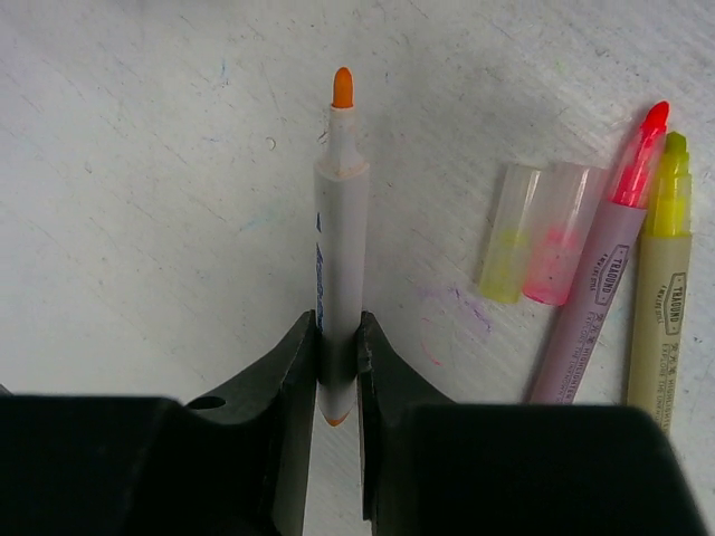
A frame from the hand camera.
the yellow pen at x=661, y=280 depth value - 4.5 inches.
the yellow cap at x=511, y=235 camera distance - 4.9 inches.
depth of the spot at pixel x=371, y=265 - 5.7 inches.
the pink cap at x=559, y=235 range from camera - 4.7 inches.
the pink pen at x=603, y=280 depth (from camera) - 4.6 inches.
